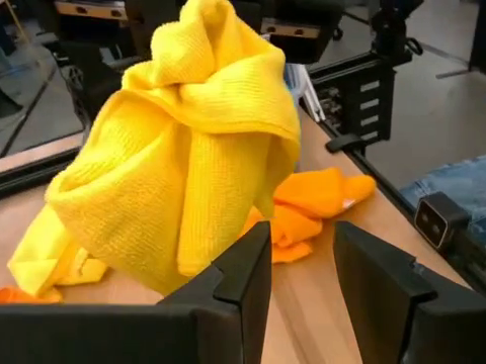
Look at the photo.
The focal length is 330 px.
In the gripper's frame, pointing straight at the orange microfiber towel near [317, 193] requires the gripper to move down.
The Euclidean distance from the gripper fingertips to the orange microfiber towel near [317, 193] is 29 centimetres.
